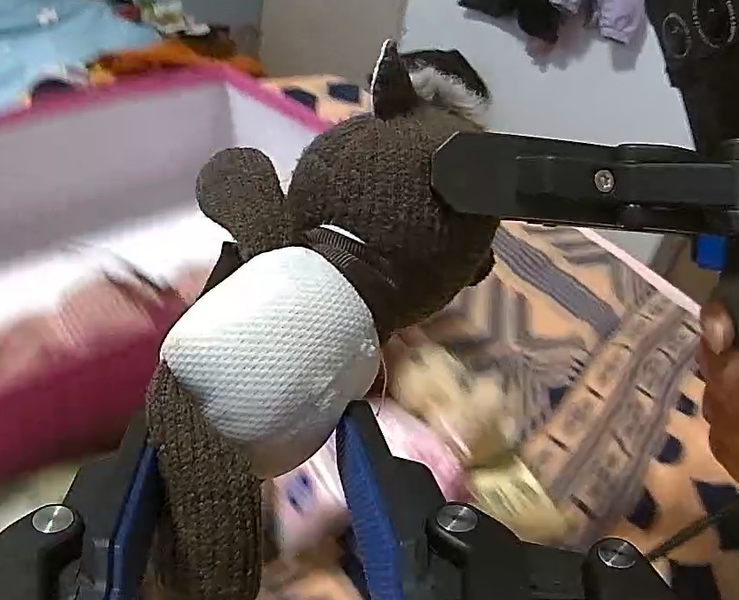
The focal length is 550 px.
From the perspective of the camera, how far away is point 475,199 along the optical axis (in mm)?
120

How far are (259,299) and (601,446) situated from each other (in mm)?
301

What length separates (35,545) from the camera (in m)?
0.062

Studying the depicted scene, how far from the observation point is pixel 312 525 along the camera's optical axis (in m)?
0.223

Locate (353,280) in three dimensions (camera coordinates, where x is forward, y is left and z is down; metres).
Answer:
(0.118, 0.003, -0.004)

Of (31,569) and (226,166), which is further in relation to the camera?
(226,166)

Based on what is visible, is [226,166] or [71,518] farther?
[226,166]

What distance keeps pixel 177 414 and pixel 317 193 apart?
5.7 centimetres

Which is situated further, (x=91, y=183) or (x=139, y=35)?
(x=139, y=35)

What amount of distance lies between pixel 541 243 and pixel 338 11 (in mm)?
1826

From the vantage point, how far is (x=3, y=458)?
0.540ft

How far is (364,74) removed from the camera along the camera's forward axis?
1.994 meters

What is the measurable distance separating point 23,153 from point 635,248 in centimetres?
154.9

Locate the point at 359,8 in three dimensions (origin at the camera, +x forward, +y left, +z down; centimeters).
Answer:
(188.7, -0.3, -110.4)

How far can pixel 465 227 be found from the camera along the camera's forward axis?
125mm

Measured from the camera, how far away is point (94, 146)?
35.4cm

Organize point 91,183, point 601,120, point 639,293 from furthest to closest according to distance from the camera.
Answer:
point 601,120 → point 639,293 → point 91,183

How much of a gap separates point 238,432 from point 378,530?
3.4 cm

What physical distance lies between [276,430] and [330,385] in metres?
0.014

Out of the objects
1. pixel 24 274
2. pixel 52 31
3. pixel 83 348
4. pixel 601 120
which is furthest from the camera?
pixel 601 120

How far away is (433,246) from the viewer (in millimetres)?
122

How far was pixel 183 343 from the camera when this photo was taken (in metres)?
0.100

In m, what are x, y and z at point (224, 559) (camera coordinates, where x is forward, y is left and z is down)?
(0.092, 0.025, 0.049)
